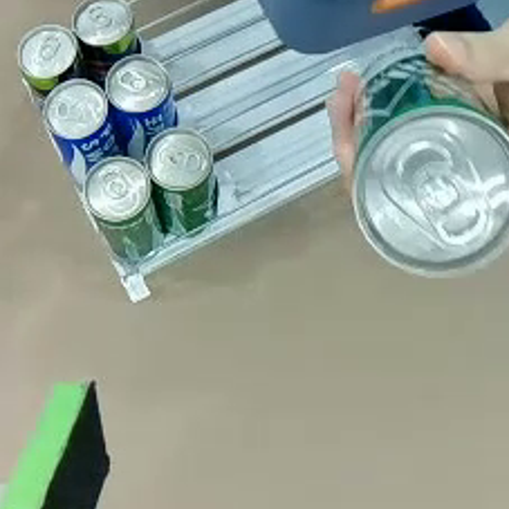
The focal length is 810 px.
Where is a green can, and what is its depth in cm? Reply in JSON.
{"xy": [178, 160], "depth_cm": 60.7}
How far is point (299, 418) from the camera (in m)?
0.681
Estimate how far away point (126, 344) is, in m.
0.693
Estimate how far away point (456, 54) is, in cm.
36.8
